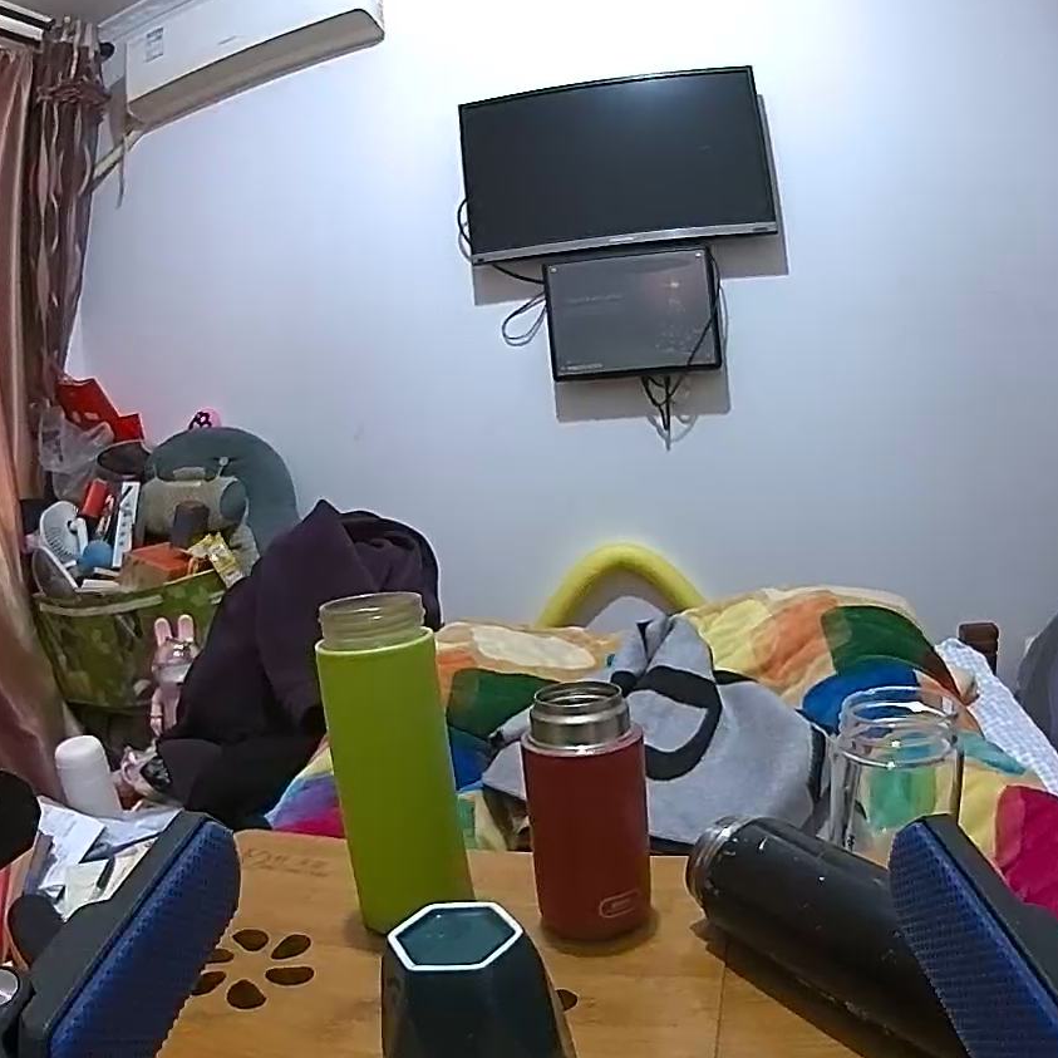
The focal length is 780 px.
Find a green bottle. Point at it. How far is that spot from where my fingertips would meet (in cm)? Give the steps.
Where the fingertips would meet: pixel (562, 820), depth ~ 12.9 cm
Green bottle: pixel (375, 653), depth ~ 36.2 cm
Forward = object depth - fingertip depth = 36.2 - 12.9 = 23.3 cm
Right of the fingertips ~ -8.7 cm
Down from the fingertips ~ -1.4 cm
Straight-line distance = sqrt(forward**2 + right**2 + down**2) = sqrt(23.3**2 + (-8.7)**2 + (-1.4)**2) = 24.9 cm
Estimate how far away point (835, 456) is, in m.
1.740
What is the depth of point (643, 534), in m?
1.893
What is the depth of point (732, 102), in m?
1.518
